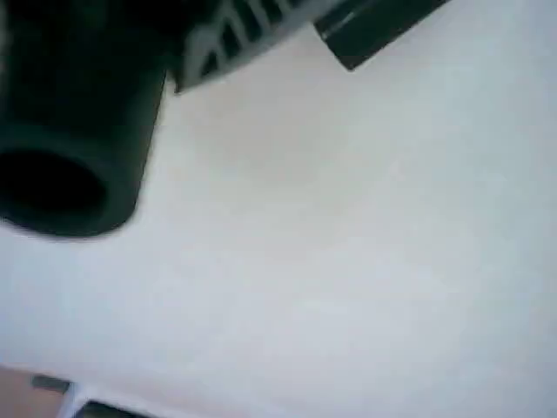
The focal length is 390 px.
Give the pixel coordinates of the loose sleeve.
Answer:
[374, 26]

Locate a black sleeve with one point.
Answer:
[74,131]

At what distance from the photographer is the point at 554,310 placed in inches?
8.88
